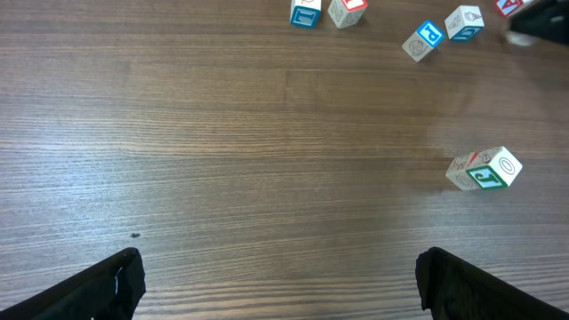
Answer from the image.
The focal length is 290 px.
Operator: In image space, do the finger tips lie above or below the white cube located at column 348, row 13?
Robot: below
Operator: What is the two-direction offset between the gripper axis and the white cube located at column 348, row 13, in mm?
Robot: 74 right, 79 up
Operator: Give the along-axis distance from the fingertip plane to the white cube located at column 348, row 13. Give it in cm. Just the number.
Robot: 30.4
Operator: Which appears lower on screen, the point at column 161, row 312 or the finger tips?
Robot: the point at column 161, row 312
